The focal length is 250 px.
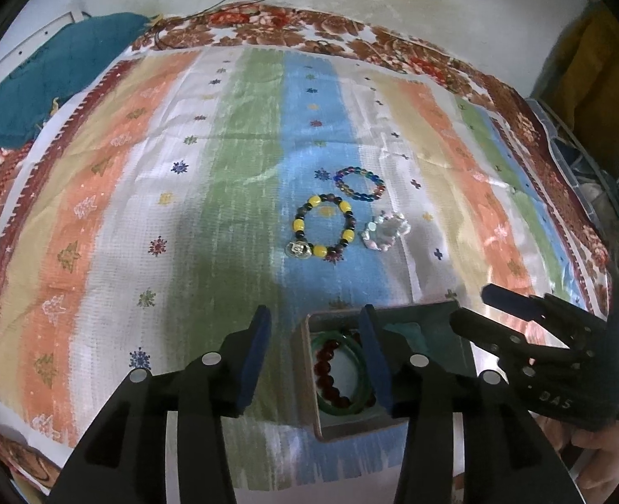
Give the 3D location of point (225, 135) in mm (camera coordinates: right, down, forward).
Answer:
(-122, -168, 326)

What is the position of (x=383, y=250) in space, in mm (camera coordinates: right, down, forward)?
(85, -1, 282)

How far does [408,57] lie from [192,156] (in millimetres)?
781

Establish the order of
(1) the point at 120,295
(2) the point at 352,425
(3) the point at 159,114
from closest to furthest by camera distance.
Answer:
(2) the point at 352,425 → (1) the point at 120,295 → (3) the point at 159,114

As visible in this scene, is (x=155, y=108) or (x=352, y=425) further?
(x=155, y=108)

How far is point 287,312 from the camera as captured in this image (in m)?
0.231

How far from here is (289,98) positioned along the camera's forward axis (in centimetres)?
39.4

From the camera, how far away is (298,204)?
0.295m

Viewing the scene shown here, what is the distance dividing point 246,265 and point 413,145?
0.355 m

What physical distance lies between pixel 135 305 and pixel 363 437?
24.2cm

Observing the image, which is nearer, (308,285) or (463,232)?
(308,285)

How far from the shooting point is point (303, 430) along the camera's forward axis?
0.178 meters

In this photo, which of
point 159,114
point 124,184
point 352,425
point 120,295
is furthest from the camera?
point 159,114

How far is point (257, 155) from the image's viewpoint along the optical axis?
12.52 inches

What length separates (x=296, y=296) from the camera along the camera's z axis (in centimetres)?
24.1

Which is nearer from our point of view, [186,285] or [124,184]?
[186,285]

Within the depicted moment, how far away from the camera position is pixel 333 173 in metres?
0.328

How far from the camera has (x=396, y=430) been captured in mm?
185

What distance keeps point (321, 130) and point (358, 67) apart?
0.359 metres

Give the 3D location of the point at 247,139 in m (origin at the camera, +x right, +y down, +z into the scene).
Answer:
(-0.088, -0.159, 0.329)

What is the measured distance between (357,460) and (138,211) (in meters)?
0.338

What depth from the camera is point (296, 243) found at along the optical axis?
268 millimetres

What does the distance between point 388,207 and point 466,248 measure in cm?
13.5
